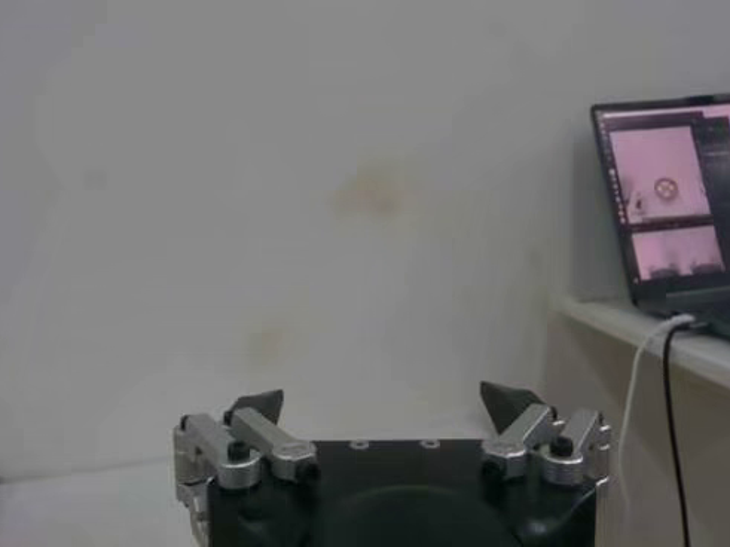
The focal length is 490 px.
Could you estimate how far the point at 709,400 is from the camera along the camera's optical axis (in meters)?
0.67

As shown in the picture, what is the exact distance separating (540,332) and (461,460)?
573 mm

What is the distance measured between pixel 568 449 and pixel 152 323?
22.35 inches

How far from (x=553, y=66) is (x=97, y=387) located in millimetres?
717

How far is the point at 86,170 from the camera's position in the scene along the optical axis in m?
0.58

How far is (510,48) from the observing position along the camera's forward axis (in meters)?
0.63

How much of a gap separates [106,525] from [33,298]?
28.3cm

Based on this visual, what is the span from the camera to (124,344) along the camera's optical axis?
61.0 cm

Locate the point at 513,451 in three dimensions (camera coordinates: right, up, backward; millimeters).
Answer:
(45, -54, -148)

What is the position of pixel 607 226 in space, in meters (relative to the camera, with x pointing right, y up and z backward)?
(0.335, 0.064, -0.678)

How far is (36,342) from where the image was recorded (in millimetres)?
596

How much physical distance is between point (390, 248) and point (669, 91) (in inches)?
17.26

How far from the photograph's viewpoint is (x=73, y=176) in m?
0.58

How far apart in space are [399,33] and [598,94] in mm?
278

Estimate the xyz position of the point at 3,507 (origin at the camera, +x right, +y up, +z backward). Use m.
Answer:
(-0.420, -0.272, -0.554)

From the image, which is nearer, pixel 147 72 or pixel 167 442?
pixel 147 72

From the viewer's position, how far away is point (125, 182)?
58.6 cm

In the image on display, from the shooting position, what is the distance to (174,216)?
59.9cm

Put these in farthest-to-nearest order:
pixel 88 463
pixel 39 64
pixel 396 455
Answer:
pixel 88 463 → pixel 39 64 → pixel 396 455

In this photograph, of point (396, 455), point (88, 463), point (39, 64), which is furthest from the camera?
point (88, 463)

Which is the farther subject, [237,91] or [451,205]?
[451,205]

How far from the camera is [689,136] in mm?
625
